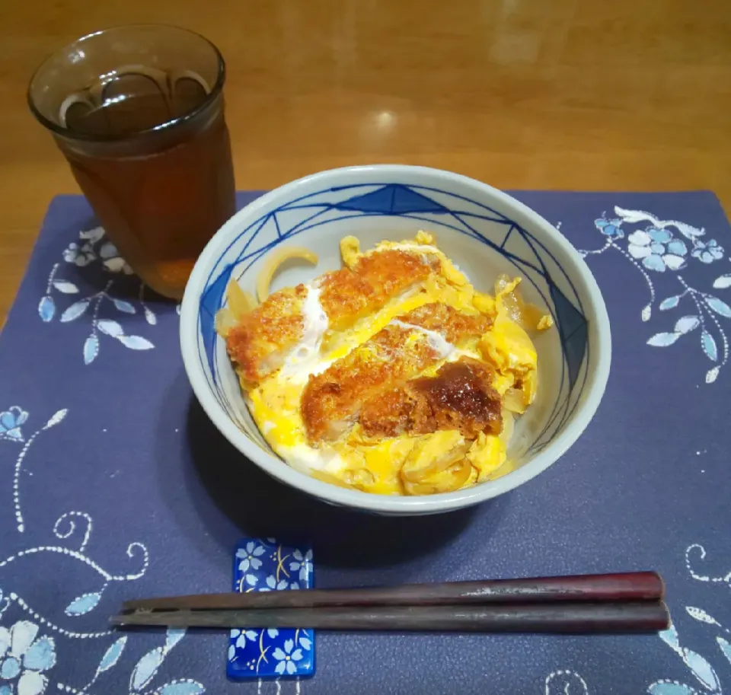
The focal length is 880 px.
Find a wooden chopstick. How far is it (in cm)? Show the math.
Position in the image: (428, 620)
Opposite edges: (112, 620), (668, 616)
Size in the image = √((668 − 112)² + (620 − 616)²) = 556 px
True size ≈ 20.5 cm
Distance from the camera = focal length × true size / size in the image = 880 × 20.5 / 556 = 32.4 cm
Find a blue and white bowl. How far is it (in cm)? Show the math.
Position in the image: (464, 241)
Opposite edges: (196, 269), (610, 339)
Size in the image = √((610 − 196)² + (339 − 269)²) = 420 px
True size ≈ 16.6 cm
Distance from the camera = focal length × true size / size in the image = 880 × 16.6 / 420 = 34.8 cm
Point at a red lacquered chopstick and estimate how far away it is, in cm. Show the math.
Position in the image: (430, 594)
Opposite edges: (126, 606), (662, 587)
Size in the image = √((662 − 126)² + (606 − 587)²) = 536 px
True size ≈ 20.0 cm
Distance from the camera = focal length × true size / size in the image = 880 × 20.0 / 536 = 32.8 cm
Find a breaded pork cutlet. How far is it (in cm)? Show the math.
Position in the image: (336, 302)
Opposite edges: (229, 354), (435, 259)
Size in the image = √((435 − 229)² + (354 − 259)²) = 227 px
True size ≈ 9.2 cm
Distance from the camera = focal length × true size / size in the image = 880 × 9.2 / 227 = 35.7 cm
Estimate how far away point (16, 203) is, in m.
0.477
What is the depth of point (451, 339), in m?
0.349
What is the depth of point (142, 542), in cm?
35.0
